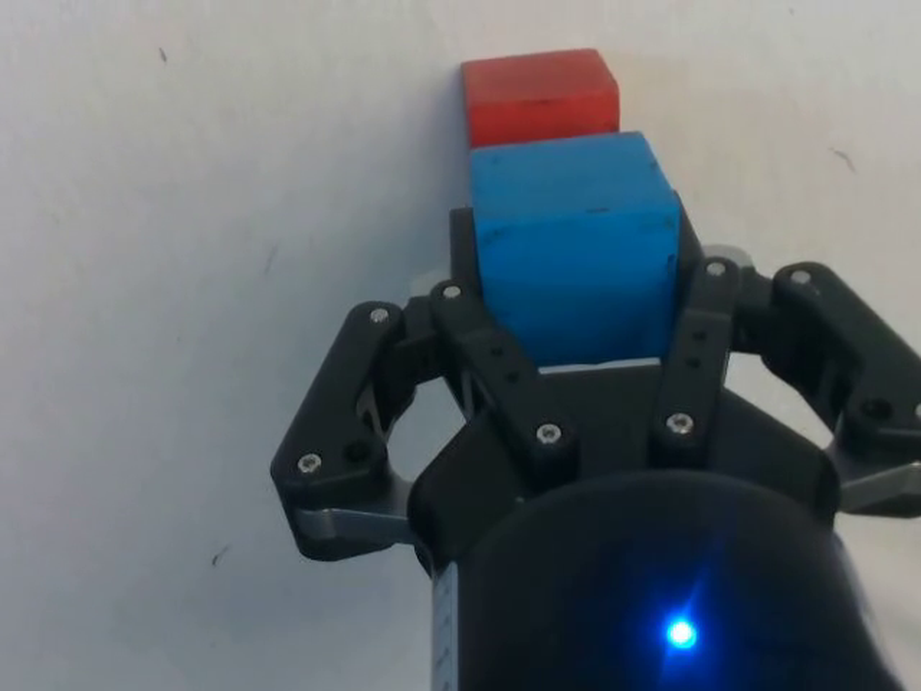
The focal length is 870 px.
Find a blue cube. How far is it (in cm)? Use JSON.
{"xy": [580, 315], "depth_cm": 20.1}
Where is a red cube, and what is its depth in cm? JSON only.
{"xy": [561, 94], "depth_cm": 27.3}
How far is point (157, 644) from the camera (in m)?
0.48
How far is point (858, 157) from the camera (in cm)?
34.1
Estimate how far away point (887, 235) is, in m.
0.36
